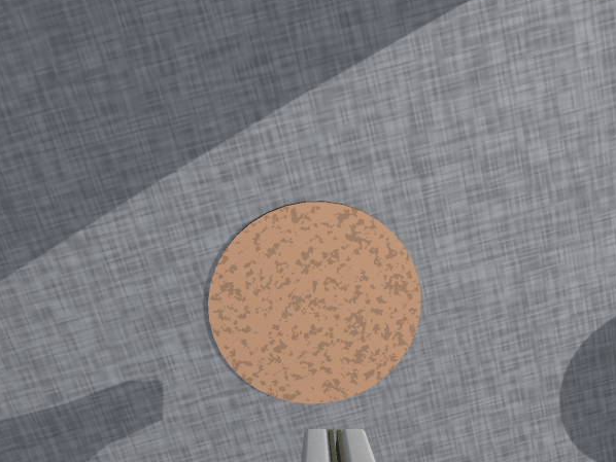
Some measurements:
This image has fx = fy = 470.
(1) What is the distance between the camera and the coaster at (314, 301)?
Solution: 22.0 centimetres
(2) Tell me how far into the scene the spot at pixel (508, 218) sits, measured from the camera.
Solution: 22.1 centimetres
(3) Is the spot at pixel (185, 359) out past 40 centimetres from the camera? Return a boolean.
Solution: false
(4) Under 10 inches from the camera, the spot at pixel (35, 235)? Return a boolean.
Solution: true
